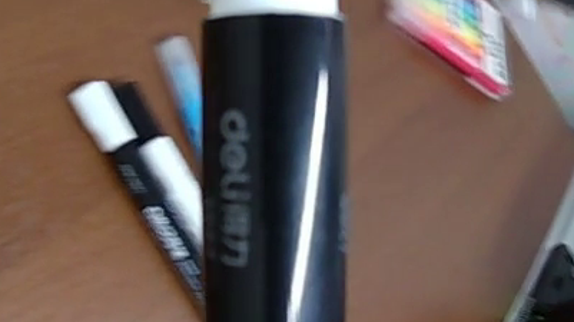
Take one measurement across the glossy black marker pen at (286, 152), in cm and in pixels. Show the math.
Physical size ≈ 1.3 cm
Endpoints: (202, 152), (345, 152)
Size in the image = 345 - 202 = 143 px
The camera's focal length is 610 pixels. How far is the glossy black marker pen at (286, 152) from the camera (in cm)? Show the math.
Distance from the camera = focal length * physical size / size in the image = 610 * 1.3 / 143 = 5.5 cm
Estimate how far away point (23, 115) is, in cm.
25.7
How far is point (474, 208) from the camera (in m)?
0.419
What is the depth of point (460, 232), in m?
0.398
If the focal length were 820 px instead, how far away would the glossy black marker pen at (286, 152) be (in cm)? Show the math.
Distance from the camera = focal length * physical size / size in the image = 820 * 1.3 / 143 = 7.5 cm
